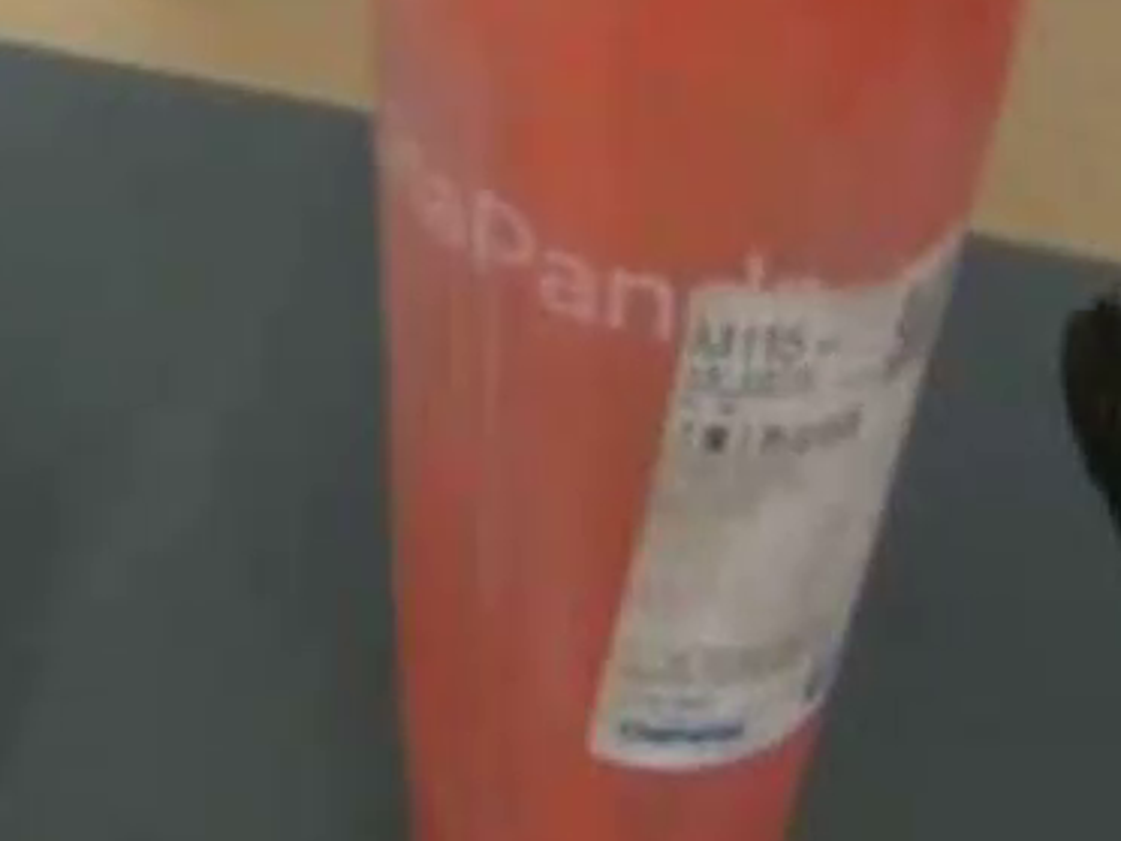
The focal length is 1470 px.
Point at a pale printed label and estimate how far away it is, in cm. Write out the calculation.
Pixel: (797, 375)
Opposite edges: (699, 767), (820, 285)
Span in pixels = sqrt((820 - 699)**2 + (767 - 285)**2) = 497 px
True span ~ 5.7 cm
Depth = focal length * true span / span in pixels = 1470 * 5.7 / 497 = 16.9 cm
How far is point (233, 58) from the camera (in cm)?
44.7
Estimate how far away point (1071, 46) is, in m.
0.453
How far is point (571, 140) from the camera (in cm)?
14.7
